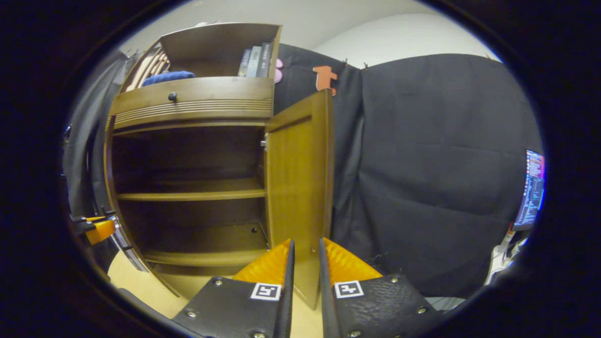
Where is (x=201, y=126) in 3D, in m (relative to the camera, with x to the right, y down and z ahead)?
(-0.266, -0.130, 0.357)

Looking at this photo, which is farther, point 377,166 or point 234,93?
point 377,166

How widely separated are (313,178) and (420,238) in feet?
2.535

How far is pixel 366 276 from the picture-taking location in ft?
0.240

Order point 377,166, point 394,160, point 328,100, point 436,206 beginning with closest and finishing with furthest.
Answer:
point 328,100 < point 436,206 < point 394,160 < point 377,166

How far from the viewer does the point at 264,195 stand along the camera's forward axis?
1.463 ft

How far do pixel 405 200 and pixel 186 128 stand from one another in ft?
3.228

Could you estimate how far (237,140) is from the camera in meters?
0.682

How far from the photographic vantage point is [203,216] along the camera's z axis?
2.194 feet

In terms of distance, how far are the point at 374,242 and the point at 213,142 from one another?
1138 mm

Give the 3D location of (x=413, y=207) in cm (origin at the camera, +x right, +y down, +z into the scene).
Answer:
(56.2, 21.2, 63.3)

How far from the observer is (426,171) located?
1.925ft

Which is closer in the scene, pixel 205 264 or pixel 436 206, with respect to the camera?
pixel 205 264

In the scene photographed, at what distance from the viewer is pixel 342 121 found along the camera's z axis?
3.087 ft

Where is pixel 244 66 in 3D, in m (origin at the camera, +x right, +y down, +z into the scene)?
(-0.216, -0.444, 0.466)

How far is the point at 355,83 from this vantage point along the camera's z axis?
0.961m

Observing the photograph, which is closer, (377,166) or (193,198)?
(193,198)

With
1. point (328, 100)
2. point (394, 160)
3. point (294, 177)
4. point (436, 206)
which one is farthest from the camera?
point (394, 160)

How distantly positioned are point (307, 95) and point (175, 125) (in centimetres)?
75.0

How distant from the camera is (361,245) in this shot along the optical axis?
0.972 metres

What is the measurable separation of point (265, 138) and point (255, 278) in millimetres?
379

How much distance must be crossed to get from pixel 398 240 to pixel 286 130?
862 mm

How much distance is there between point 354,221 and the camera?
105.0cm
